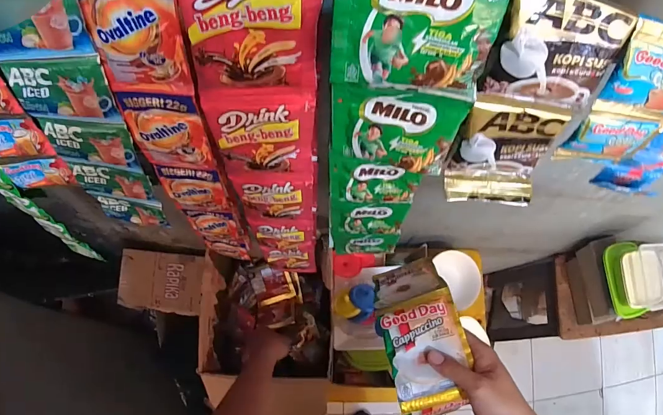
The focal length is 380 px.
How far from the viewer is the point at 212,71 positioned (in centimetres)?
23.5

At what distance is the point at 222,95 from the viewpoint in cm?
26.6

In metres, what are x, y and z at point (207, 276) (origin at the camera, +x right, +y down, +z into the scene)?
(-0.230, 0.121, 0.667)

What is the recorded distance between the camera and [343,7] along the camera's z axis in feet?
0.621

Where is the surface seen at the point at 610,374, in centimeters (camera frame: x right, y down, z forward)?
(128.4, 78.6, 130.7)

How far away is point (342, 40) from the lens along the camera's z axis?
0.676 ft

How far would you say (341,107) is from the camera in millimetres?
270

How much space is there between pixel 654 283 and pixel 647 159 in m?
0.746

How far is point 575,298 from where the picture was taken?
40.14 inches

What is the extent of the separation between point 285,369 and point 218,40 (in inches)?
25.47

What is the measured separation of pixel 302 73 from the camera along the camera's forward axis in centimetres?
24.9

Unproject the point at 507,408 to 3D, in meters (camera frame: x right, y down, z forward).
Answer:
(0.170, 0.202, 0.314)

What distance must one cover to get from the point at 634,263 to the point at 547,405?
0.927 meters

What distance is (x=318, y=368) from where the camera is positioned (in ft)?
2.447

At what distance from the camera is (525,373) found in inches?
54.08
